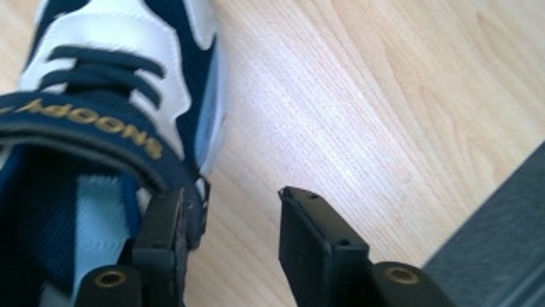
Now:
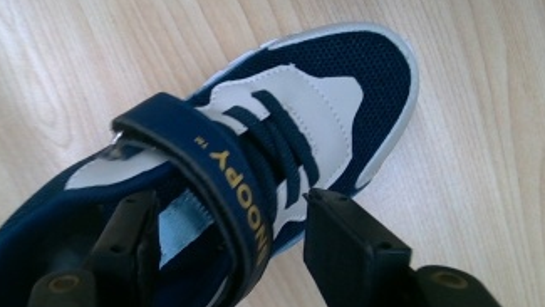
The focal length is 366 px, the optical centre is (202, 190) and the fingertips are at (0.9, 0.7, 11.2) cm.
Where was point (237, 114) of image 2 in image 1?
[51, 81]
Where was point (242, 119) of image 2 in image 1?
[58, 81]
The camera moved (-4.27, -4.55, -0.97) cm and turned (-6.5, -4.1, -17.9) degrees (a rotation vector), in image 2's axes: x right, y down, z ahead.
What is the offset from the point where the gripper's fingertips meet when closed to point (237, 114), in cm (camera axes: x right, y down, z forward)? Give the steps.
In image 1: (51, 81)
Lens distortion: small
With the camera's turn undone = (51, 81) rotated by (6.5, 4.1, 17.9) degrees = (122, -1)
Parallax in x = 122 - 237 = -115 px
Pixels from centre = 122 - 202 = -80 px
Depth = (focal length * move right - pixels from centre * move ahead) / parallax = (366 * (-4.27) - (-80) * (-0.97)) / (-115) = (-1562.82 - 77.6) / (-115) = -1640.42 / (-115) = 14.3 cm
Right of the camera = (x - centre x) * depth / focal length = (237 - 202) * 14.3 / 366 = 1.4 cm
Down from the camera = (y - centre y) * depth / focal length = (114 - 190) * 14.3 / 366 = -3.0 cm
Offset = (right, down, depth) - fingertips = (1.4, -3.0, 14.3) - (0.9, 0.7, 11.2) = (0.5, -3.7, 3.1) cm
Between the fingers? no
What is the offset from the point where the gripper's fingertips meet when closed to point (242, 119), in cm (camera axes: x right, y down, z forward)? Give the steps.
In image 1: (58, 81)
Lens distortion: small
With the camera's turn undone = (58, 81) rotated by (6.5, 4.1, 17.9) degrees = (129, 1)
Parallax in y = 1 - 119 = -118 px
Pixels from centre = 1 - 190 = -189 px
Depth = (focal length * move down - pixels from centre * move ahead) / parallax = (366 * (-4.55) - (-189) * (-0.97)) / (-118) = (-1665.3 - 183.33) / (-118) = -1848.63 / (-118) = 15.7 cm
Right of the camera = (x - centre x) * depth / focal length = (242 - 202) * 15.7 / 366 = 1.7 cm
Down from the camera = (y - centre y) * depth / focal length = (119 - 190) * 15.7 / 366 = -3.0 cm
Offset = (right, down, depth) - fingertips = (1.7, -3.0, 15.7) - (0.9, 0.7, 11.2) = (0.8, -3.7, 4.5) cm
Between the fingers? no
